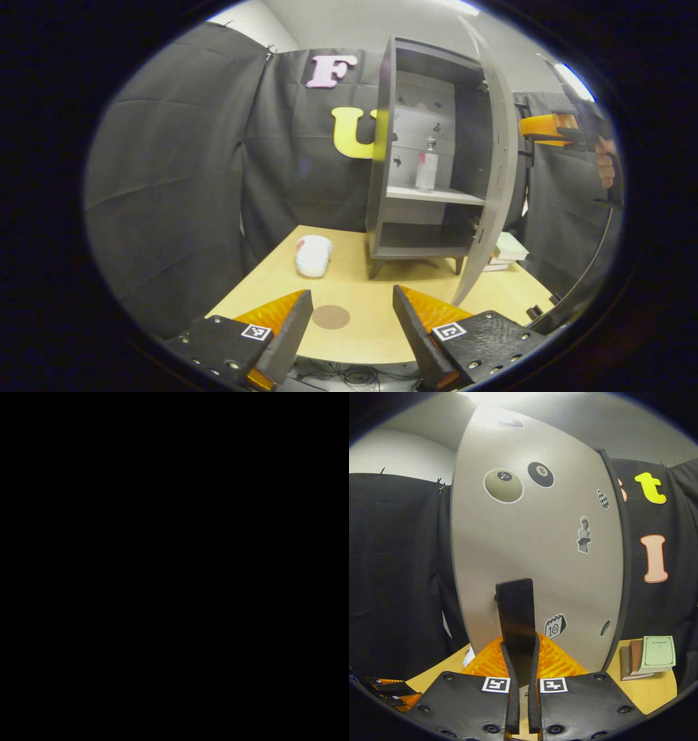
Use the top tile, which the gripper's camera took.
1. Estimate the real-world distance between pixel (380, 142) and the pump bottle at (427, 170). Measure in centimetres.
19.7 centimetres
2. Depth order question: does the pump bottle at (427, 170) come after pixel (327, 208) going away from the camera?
no
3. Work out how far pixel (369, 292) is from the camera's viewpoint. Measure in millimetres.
555 millimetres from the camera.
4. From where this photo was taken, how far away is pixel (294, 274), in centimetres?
Estimated at 62.1 centimetres.
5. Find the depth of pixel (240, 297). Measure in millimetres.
Estimated at 424 millimetres.
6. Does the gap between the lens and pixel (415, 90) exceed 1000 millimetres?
no
